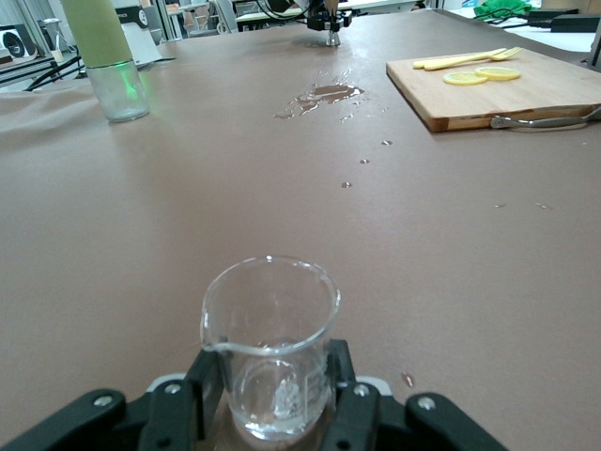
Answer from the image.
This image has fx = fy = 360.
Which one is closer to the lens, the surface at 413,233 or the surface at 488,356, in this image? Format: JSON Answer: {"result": "surface at 488,356"}
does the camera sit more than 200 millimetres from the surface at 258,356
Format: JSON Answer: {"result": false}
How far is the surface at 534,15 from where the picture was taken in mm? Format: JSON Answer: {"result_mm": 1022}
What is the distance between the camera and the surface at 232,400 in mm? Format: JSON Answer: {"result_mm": 146}
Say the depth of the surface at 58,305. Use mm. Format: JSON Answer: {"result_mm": 227}
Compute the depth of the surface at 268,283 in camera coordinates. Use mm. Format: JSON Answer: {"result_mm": 178}
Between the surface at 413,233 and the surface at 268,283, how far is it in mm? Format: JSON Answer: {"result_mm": 120}
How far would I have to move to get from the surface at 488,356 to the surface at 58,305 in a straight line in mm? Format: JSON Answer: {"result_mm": 248}
